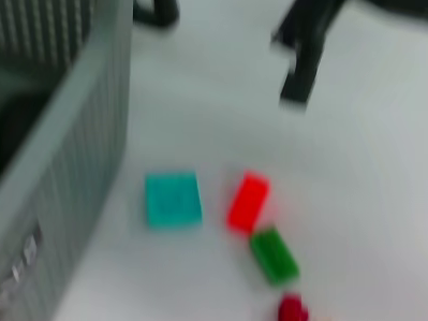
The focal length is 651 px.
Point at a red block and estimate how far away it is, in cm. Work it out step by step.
Location: (248, 202)
Opposite edges: (237, 230), (259, 176)
Span in the image = √((259 - 237)² + (230 - 176)²) = 58 px
Physical span ≈ 3.4 cm
Depth = focal length × physical span / span in the image = 651 × 3.4 / 58 = 38.2 cm
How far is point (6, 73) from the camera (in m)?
0.45
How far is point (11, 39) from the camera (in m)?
0.42
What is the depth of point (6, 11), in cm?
40.9
